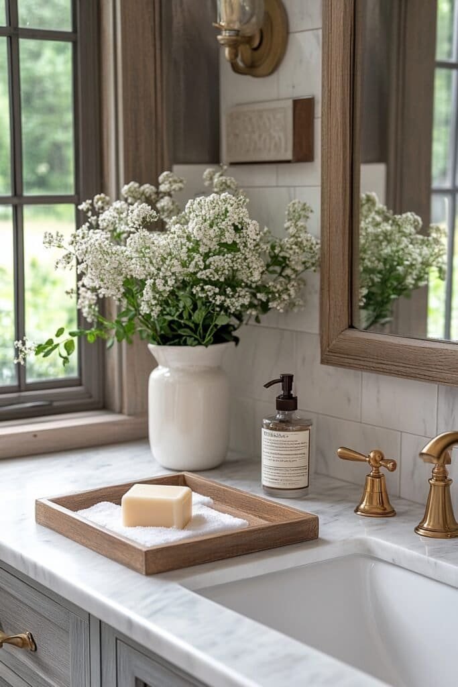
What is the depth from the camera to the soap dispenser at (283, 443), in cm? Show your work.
Edges: (290, 373), (283, 497)
Real size across the line of sight ≈ 17.5 cm
Size in pixels = √((290 − 283)² + (497 − 373)²) = 124 px
Focal length ≈ 1520 px
Depth = focal length × real size / size in pixels = 1520 × 17.5 / 124 = 214.5 cm
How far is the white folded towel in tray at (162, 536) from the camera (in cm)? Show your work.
Edges: (75, 513), (248, 524)
Real size across the line of sight ≈ 22.4 cm
Size in pixels = √((248 − 75)² + (524 − 513)²) = 173 px
Depth = focal length × real size / size in pixels = 1520 × 22.4 / 173 = 196.8 cm
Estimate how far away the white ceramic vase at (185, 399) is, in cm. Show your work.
Edges: (189, 347), (189, 471)
Real size across the line of sight ≈ 18.8 cm
Size in pixels = 471 − 347 = 124 px
Depth = focal length × real size / size in pixels = 1520 × 18.8 / 124 = 230.5 cm
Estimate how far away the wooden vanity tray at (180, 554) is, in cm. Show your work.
Edges: (35, 503), (318, 535)
Real size across the line of sight ≈ 36.7 cm
Size in pixels = √((318 − 35)² + (535 − 503)²) = 285 px
Depth = focal length × real size / size in pixels = 1520 × 36.7 / 285 = 195.7 cm
